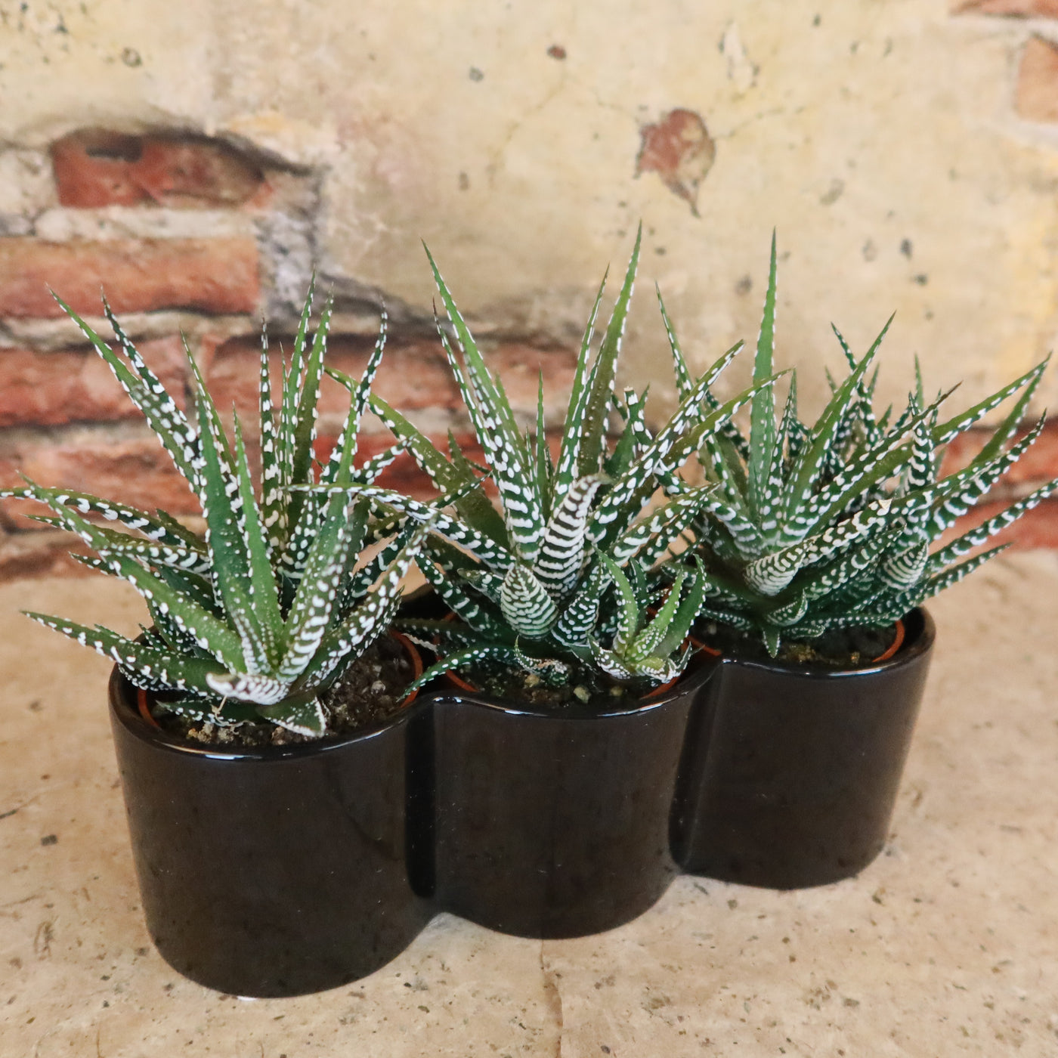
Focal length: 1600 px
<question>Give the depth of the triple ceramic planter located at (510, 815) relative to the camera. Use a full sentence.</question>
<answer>The triple ceramic planter located at (510, 815) sits 39.8 centimeters from the camera.</answer>
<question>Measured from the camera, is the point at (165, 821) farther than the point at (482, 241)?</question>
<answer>no</answer>
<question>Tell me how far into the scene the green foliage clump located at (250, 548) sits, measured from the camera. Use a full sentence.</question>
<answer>The green foliage clump located at (250, 548) sits 34.9 centimeters from the camera.</answer>
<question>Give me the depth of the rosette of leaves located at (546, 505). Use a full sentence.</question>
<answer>As far as I can tell, the rosette of leaves located at (546, 505) is 39.5 centimeters from the camera.</answer>
